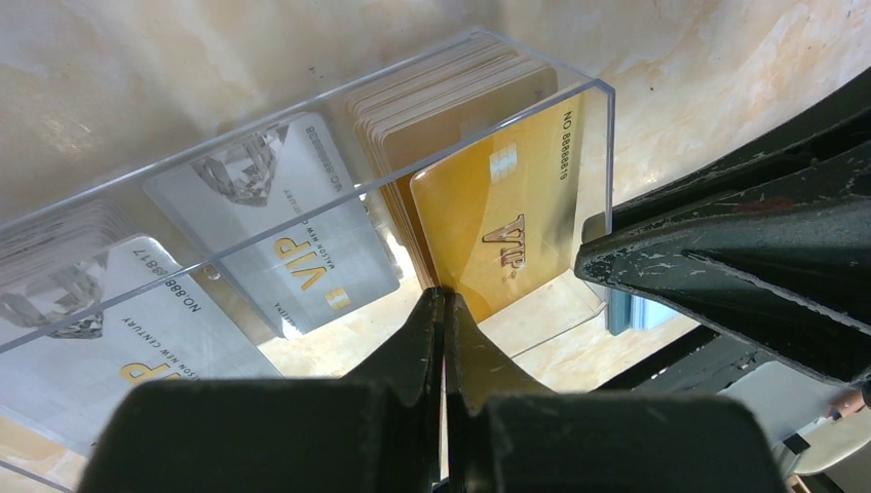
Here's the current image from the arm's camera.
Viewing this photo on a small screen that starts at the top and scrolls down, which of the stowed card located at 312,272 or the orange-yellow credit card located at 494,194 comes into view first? The orange-yellow credit card
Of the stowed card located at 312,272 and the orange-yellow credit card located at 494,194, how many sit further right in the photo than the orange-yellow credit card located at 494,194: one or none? None
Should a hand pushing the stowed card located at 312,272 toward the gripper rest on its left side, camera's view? Yes
